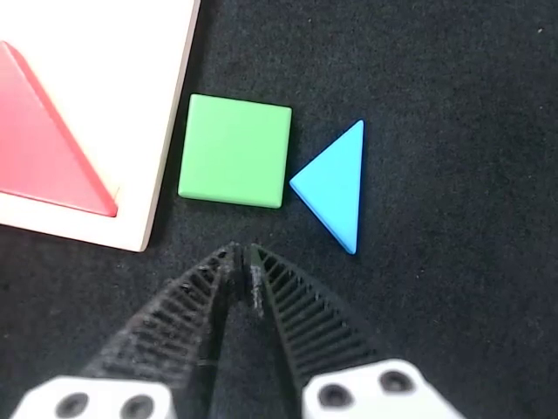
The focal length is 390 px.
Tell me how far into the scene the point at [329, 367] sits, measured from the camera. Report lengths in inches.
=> 3.3
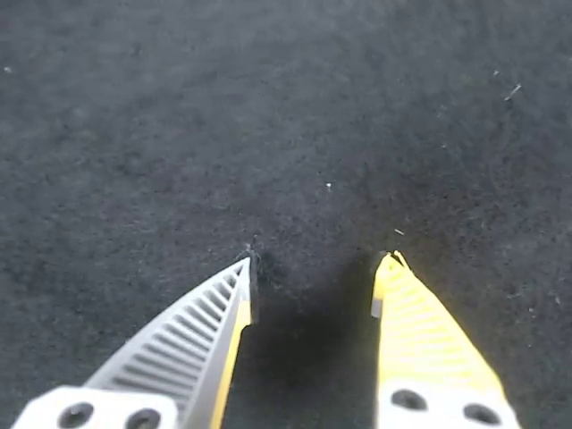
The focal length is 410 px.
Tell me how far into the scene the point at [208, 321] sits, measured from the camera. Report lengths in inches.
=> 3.8
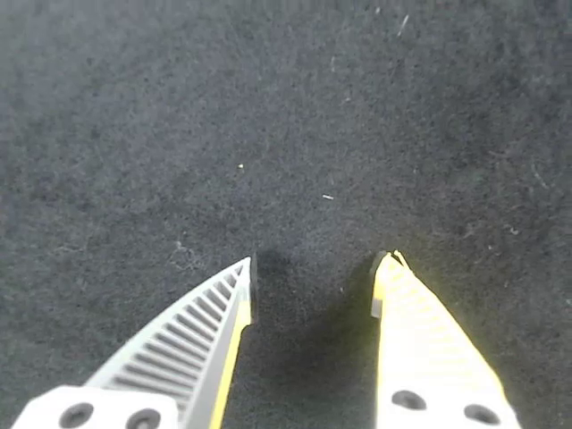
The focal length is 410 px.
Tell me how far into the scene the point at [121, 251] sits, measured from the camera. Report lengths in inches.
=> 4.9
